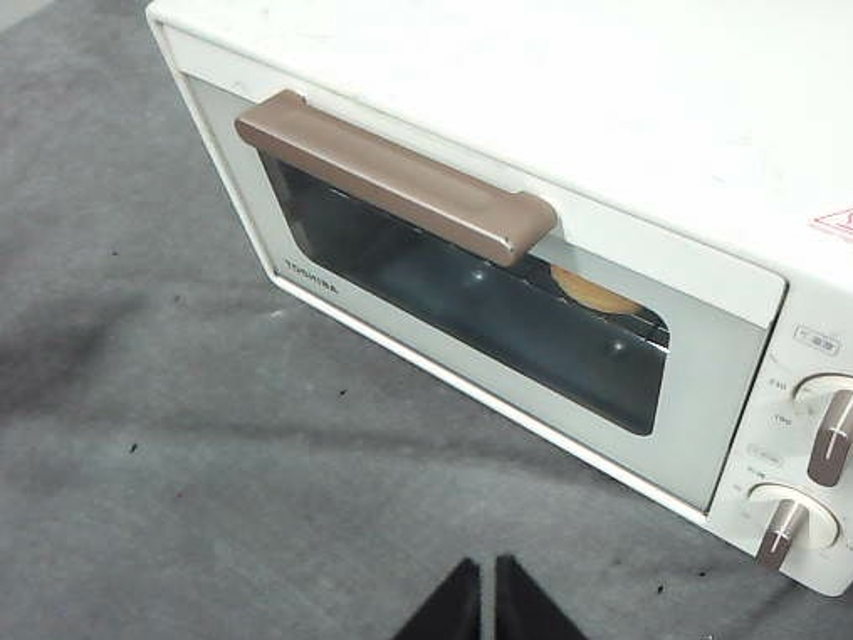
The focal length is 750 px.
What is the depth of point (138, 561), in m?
0.408
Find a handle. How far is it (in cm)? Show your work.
Pixel: (395, 177)
Edges: (379, 209), (406, 149)
Apparent size = sqrt((406 - 379)^2 + (209 - 149)^2) = 66 px
True size ≈ 2.5 cm
Depth = focal length * true size / apparent size = 750 * 2.5 / 66 = 28.4 cm
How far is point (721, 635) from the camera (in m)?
0.362
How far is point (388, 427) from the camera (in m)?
0.444
